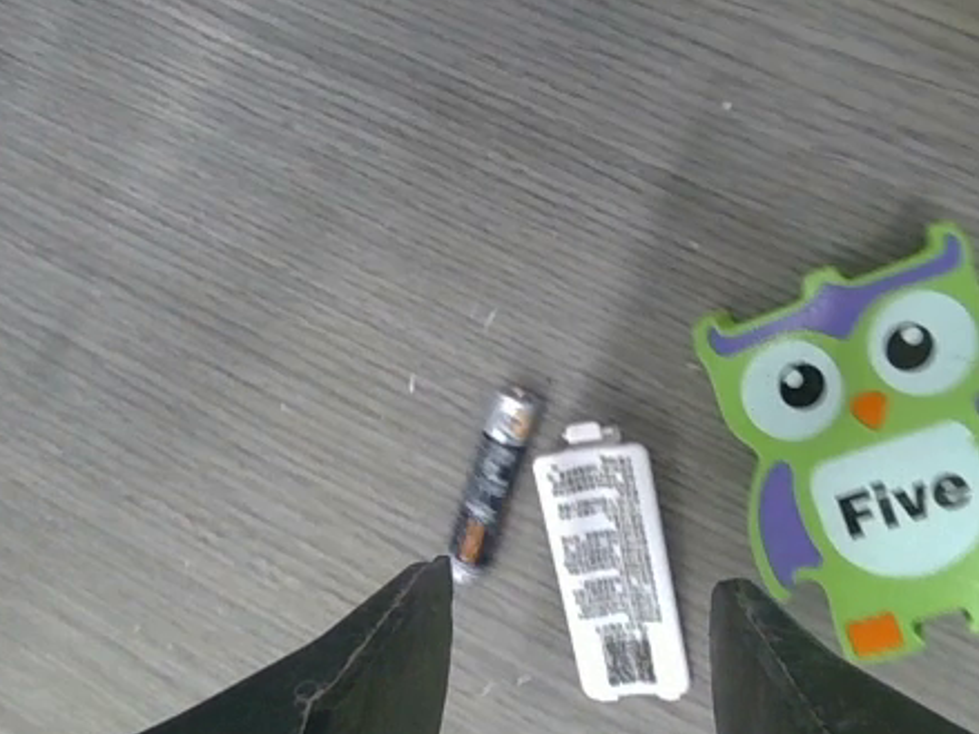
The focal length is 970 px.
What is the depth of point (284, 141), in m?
0.205
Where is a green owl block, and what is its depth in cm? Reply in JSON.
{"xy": [908, 465], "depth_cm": 16.6}
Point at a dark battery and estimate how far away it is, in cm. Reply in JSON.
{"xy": [516, 404], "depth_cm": 20.2}
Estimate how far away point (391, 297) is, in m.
0.206
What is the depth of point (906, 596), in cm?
17.1
